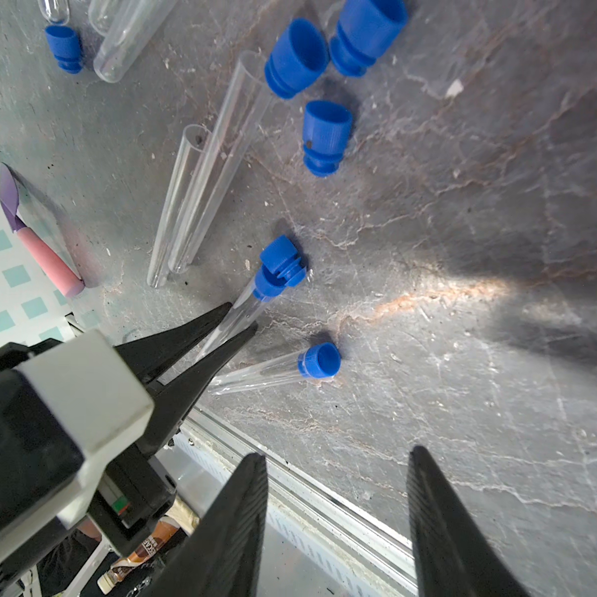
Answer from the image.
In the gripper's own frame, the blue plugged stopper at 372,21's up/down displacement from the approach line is 10.6 cm up.
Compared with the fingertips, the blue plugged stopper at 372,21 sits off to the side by 0.9 cm right.
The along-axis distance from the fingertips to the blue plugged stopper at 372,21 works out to 4.0 cm.
